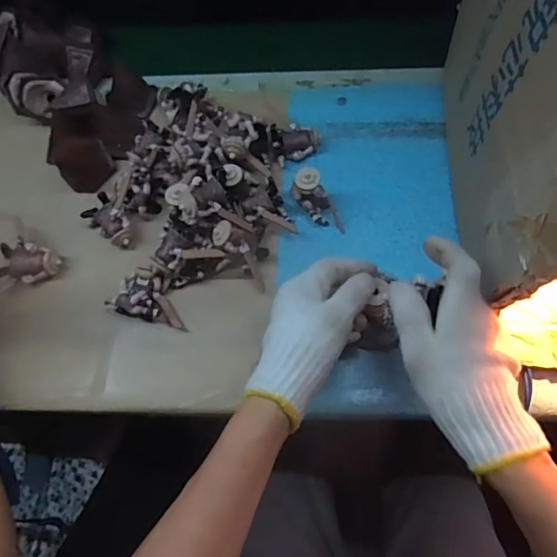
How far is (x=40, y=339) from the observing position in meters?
0.535

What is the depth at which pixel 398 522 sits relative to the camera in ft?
2.033

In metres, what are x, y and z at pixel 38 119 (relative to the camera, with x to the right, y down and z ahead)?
(-0.304, -0.204, 0.628)

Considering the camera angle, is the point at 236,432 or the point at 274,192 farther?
the point at 274,192

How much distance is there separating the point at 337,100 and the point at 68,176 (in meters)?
0.345

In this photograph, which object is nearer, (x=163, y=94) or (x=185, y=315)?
(x=185, y=315)

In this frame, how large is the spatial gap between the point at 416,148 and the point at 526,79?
0.223 meters

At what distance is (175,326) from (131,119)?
0.291 metres

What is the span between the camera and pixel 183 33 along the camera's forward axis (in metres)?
0.709

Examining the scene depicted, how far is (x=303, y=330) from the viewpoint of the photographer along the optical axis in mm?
388

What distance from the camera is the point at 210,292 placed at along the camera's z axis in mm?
535

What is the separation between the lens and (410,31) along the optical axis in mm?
692

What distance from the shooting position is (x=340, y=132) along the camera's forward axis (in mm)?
586

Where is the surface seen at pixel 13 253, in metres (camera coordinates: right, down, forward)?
(-0.287, -0.029, 0.550)

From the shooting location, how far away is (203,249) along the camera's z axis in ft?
1.666

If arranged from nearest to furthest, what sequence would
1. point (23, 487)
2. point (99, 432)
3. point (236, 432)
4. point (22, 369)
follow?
point (236, 432), point (22, 369), point (23, 487), point (99, 432)

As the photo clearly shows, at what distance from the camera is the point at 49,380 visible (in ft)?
1.679

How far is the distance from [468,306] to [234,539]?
0.238 metres

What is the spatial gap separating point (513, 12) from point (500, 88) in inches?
2.28

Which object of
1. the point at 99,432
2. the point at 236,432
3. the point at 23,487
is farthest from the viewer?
the point at 99,432

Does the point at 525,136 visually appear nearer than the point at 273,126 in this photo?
Yes

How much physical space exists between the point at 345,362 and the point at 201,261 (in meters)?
0.186

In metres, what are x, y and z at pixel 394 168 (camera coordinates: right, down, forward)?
(0.139, -0.132, 0.557)
